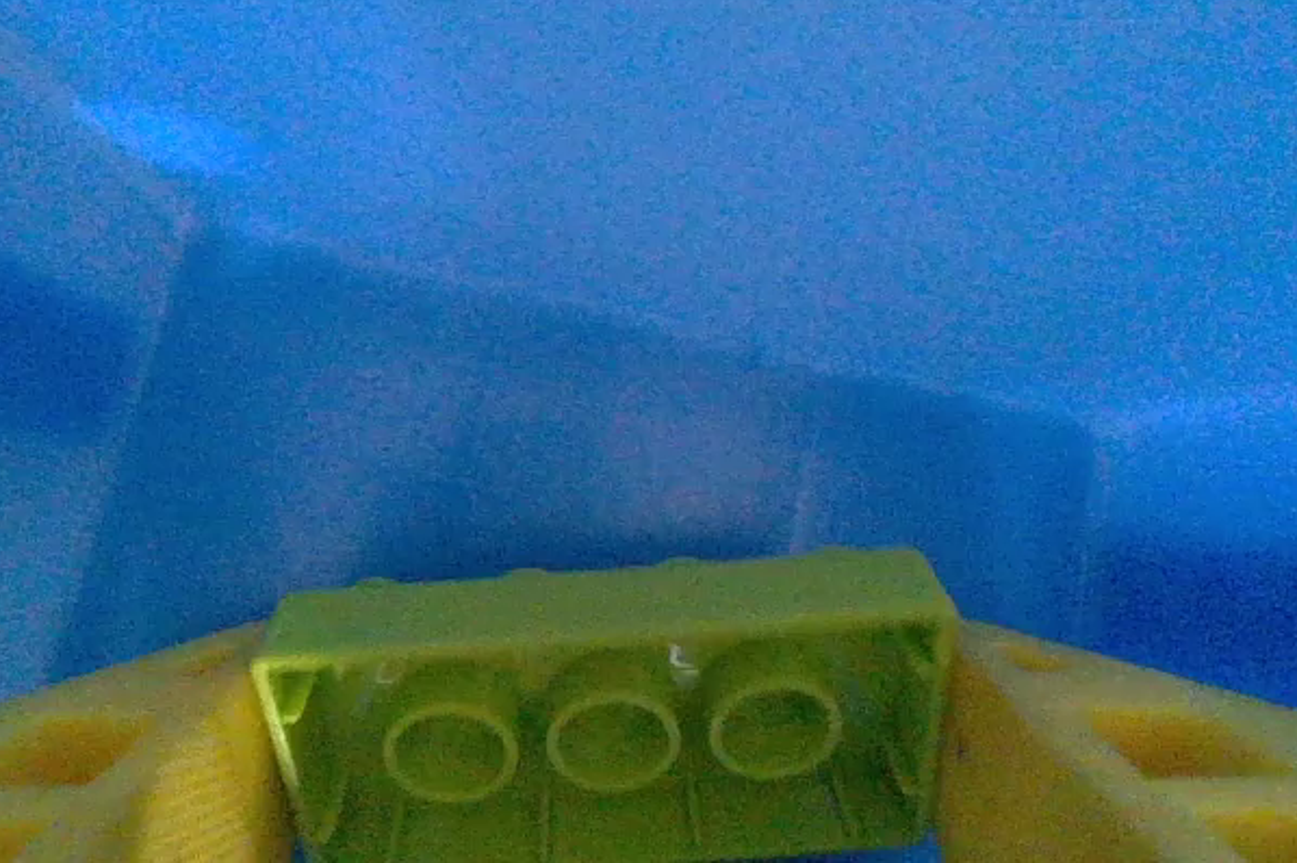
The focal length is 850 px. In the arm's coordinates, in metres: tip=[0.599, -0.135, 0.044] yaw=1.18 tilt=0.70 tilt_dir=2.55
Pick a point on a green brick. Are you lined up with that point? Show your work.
Green brick: pixel (682, 710)
Where the gripper would land if lowered straight down: (610, 667)
Gap right in the picture: about 0.007 m
Gap up in the picture: about -0.004 m
Picture right, in the arm's axes = (cos(yaw), sin(yaw)) = (cos(1.18), sin(1.18)) = (0.381, 0.925)
Picture up, in the arm's axes = (-sin(yaw), cos(yaw)) = (-0.925, 0.381)
Move = gap right * picture right + gap up * picture up = 0.007 * (0.381, 0.925) + (-0.004) * (-0.925, 0.381) = (0.006, 0.005) m
Target = tip + move = (0.599, -0.135) + (0.006, 0.005) = (0.605, -0.130) m
Distance to move = sqrt(0.006^2 + 0.005^2) = 0.008 m
Lined up (within 0.02 m)? 0.008 < 0.02, so yes
